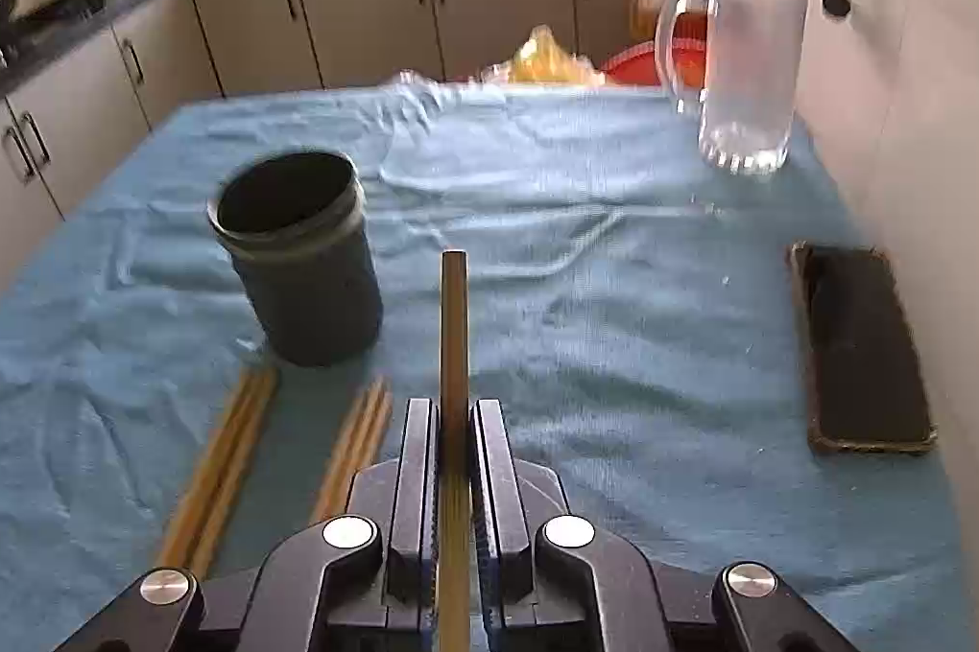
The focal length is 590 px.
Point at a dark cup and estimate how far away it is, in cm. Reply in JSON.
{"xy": [291, 255], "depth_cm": 28.0}
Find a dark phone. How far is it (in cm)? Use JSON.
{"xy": [867, 398], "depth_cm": 25.0}
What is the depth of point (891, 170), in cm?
46.7
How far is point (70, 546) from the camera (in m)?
0.248
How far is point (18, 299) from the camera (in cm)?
42.1
